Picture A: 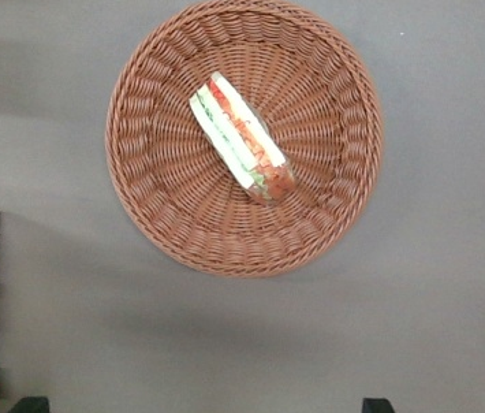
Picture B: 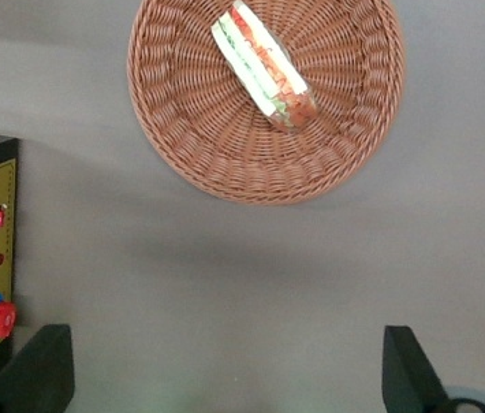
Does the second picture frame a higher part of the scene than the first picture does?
no
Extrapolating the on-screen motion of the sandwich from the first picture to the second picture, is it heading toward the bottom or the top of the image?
the top
